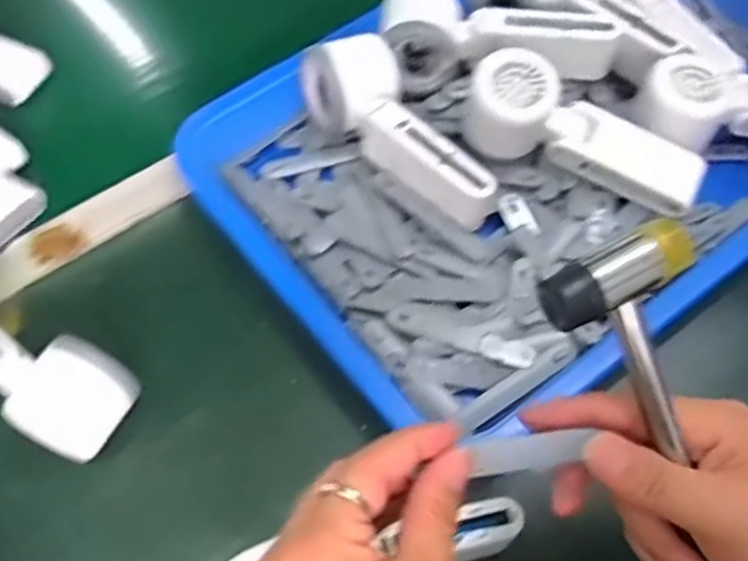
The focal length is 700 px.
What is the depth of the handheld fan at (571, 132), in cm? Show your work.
Edges: (469, 90), (706, 167)
Physical size ≈ 16.8 cm
Size in the image = √((706 − 469)² + (167 − 90)²) = 249 px
Depth = focal length × physical size / size in the image = 700 × 16.8 / 249 = 47.2 cm
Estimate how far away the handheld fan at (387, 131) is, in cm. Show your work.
Edges: (321, 44), (472, 230)
Physical size ≈ 16.2 cm
Size in the image = √((472 − 321)² + (230 − 44)²) = 240 px
Depth = focal length × physical size / size in the image = 700 × 16.2 / 240 = 47.2 cm
